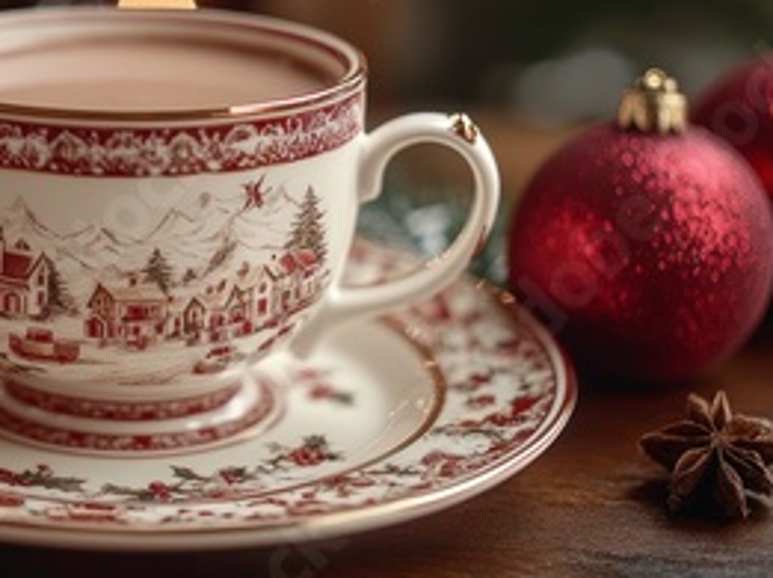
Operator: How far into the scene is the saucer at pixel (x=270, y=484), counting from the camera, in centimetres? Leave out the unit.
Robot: 47
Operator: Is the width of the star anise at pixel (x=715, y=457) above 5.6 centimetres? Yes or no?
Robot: no
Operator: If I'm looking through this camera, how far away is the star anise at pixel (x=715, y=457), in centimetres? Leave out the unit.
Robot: 48
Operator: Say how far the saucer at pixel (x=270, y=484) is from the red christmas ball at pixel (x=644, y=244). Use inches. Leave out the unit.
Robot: 4
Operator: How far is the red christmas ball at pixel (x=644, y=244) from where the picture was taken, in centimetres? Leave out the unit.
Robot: 52
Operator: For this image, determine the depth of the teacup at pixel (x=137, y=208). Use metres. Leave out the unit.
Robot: 0.47
